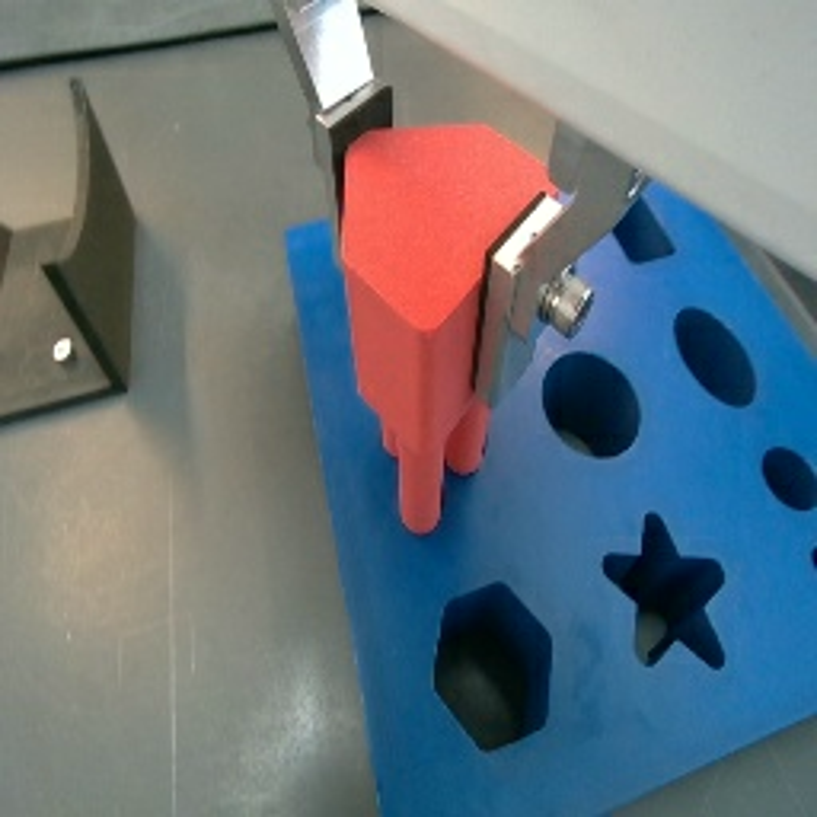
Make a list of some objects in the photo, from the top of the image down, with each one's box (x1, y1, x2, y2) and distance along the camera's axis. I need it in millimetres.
black plastic bracket: [0, 80, 134, 424], 232 mm
blue shape sorter board: [287, 185, 817, 817], 221 mm

